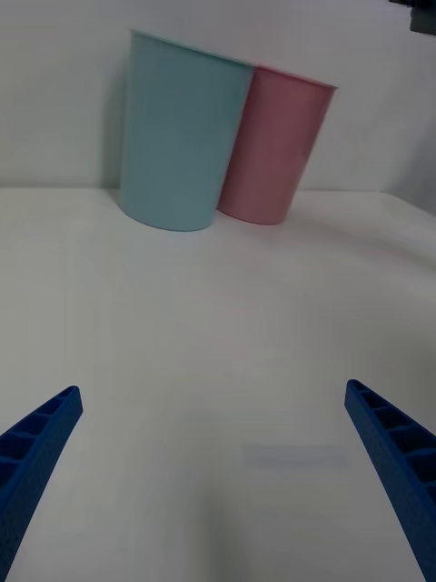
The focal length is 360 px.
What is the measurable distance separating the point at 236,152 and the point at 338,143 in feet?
1.105

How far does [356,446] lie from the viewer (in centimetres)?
31.9

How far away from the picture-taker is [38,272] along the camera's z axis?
0.432 metres

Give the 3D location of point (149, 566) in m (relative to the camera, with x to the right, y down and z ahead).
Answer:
(-0.041, 0.168, 0.217)

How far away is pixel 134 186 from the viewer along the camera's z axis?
0.568 m

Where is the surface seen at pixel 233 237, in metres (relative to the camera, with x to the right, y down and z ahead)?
(0.030, -0.096, 0.625)

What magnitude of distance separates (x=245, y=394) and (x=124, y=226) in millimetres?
353

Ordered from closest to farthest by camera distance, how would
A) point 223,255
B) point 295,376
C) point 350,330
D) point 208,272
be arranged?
point 295,376, point 350,330, point 208,272, point 223,255

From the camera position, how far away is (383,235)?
782 mm

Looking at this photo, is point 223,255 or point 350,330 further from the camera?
point 223,255

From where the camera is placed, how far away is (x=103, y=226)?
55.9 cm

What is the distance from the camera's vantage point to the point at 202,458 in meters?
0.282

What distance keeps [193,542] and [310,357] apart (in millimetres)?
230

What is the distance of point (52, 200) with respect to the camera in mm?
600

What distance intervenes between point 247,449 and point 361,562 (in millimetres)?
106

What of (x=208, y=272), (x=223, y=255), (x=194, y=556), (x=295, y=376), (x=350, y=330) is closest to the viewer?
(x=194, y=556)

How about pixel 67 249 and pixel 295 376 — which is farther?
pixel 67 249

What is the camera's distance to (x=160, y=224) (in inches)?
23.10

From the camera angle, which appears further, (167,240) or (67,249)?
(167,240)

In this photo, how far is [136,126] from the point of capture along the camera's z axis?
52.8cm

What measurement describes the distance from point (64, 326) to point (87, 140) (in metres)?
0.388

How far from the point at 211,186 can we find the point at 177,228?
8.8 cm

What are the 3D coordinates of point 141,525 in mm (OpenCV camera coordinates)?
(-50, 154, 235)
